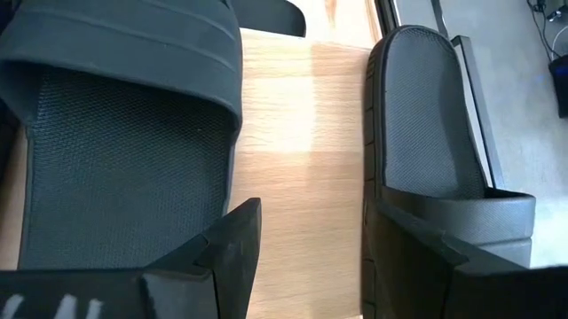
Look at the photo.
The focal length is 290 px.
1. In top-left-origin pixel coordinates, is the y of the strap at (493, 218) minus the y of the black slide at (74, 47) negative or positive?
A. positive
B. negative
A. positive
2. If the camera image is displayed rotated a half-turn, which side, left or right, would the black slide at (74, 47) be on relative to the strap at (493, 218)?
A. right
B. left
A. right
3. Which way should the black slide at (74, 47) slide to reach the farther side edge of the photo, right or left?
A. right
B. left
A. right
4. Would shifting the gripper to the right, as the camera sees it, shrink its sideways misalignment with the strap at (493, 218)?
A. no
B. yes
B. yes
